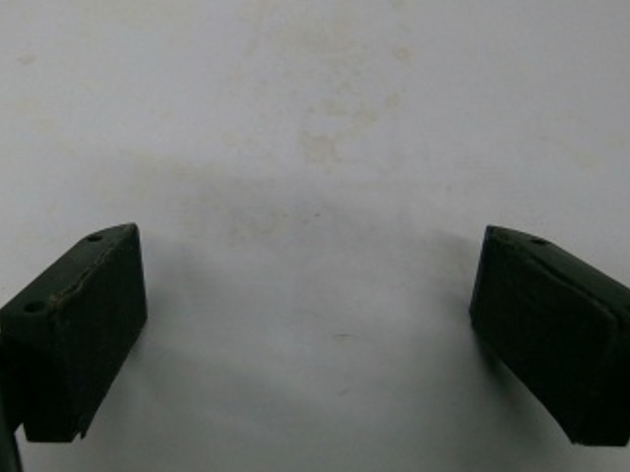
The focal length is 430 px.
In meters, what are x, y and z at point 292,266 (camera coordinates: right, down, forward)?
(-0.006, 0.008, 0.111)

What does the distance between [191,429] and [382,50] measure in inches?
5.24

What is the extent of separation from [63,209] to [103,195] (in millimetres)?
11

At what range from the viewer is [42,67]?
0.133 metres

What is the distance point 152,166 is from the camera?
120 mm

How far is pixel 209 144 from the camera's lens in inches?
4.94

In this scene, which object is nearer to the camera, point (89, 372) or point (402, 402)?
point (89, 372)

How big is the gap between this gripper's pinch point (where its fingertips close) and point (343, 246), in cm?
1.1

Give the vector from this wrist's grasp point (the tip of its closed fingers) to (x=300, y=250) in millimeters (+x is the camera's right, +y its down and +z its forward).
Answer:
(-2, -3, 0)

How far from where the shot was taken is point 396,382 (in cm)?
10.1

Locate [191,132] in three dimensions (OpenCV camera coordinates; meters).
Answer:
(-0.037, -0.031, 0.127)

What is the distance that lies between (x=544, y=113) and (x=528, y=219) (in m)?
0.043

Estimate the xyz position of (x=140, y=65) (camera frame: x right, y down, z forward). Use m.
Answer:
(-0.058, -0.057, 0.138)

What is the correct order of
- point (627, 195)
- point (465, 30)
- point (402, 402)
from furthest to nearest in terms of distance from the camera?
point (465, 30) → point (627, 195) → point (402, 402)

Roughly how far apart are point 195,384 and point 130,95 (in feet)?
0.304

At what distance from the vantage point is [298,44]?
0.149m

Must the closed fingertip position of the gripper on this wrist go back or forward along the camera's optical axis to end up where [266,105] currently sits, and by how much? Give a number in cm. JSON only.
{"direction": "forward", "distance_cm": 2.2}

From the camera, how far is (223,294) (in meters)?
0.105

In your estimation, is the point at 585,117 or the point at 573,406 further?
the point at 585,117

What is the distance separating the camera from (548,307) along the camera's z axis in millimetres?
76

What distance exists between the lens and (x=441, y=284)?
0.373 feet

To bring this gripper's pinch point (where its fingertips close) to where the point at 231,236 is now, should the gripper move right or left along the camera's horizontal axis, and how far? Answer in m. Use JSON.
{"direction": "left", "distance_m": 0.020}

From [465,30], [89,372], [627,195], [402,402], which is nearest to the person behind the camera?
[89,372]

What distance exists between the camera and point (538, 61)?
0.156m

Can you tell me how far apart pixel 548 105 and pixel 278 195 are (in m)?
0.095

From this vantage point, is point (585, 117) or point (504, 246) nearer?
point (504, 246)

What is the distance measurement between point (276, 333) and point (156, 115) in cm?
7.8
